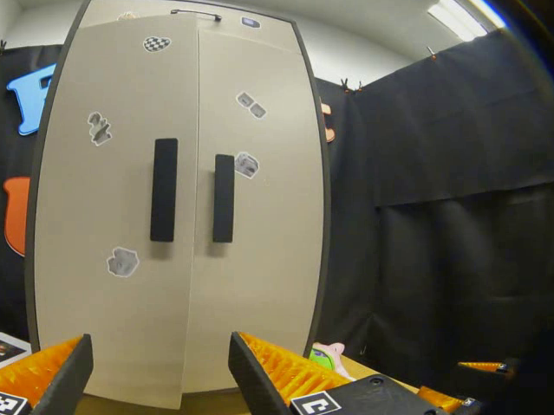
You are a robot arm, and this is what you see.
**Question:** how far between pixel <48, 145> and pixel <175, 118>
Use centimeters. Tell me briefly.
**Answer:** Roughly 16.6 cm.

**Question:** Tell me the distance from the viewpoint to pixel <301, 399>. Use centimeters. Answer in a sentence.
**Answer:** The depth is 7.7 cm.

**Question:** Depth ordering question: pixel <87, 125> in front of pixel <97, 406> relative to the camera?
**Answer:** Yep.

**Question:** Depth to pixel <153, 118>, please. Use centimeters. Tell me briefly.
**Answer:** Depth: 28.5 cm.

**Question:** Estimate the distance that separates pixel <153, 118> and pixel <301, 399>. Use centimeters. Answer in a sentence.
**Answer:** They're about 32.4 cm apart.

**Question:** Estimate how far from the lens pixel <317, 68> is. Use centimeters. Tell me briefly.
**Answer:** About 118.0 cm from the camera.

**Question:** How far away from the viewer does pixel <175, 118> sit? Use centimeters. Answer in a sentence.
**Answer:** The camera is 29.1 cm from pixel <175, 118>.

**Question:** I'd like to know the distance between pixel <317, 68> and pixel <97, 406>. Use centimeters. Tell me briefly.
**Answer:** About 156.0 cm apart.

